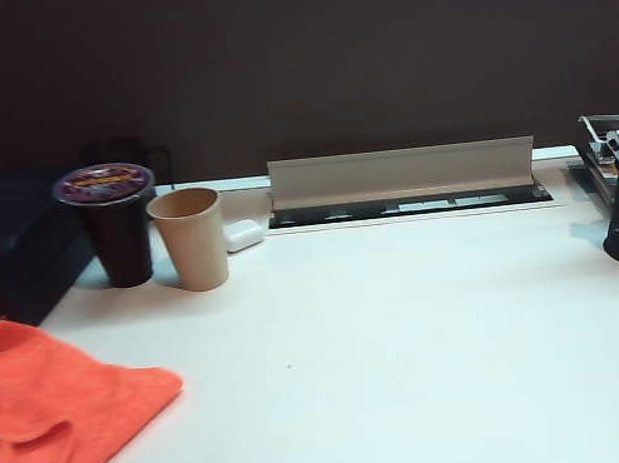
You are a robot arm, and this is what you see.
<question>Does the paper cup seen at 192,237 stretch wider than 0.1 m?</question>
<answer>nope</answer>
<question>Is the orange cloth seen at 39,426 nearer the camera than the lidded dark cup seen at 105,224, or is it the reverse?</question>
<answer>the orange cloth</answer>
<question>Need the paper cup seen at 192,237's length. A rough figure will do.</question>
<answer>roughly 0.11 m</answer>
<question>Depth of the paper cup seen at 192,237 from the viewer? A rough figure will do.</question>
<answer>roughly 0.58 m</answer>
